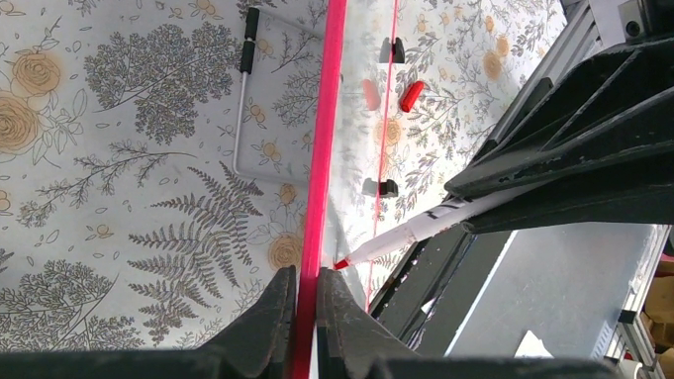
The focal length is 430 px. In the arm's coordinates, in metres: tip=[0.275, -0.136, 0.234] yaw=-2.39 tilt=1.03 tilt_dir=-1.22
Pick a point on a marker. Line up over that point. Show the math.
Marker: pixel (428, 224)
Going straight down, the gripper lands at: (158, 257)
Gap right in the image ≈ 0.043 m
Gap up in the image ≈ 0.020 m
Image right, in the arm's axes = (cos(yaw), sin(yaw)) = (cos(-2.39), sin(-2.39)) = (-0.731, -0.683)
Image up, in the arm's axes = (-sin(yaw), cos(yaw)) = (0.683, -0.731)
Move = gap right · image right + gap up · image up = 0.043 · (-0.731, -0.683) + 0.020 · (0.683, -0.731) = (-0.018, -0.044) m
New position = tip + move = (0.275, -0.136) + (-0.018, -0.044) = (0.257, -0.180) m
Distance to move = √((-0.018)² + (-0.044)²) = 0.048 m
Lined up before moving (within 0.02 m)? 0.048 ≥ 0.02, so no
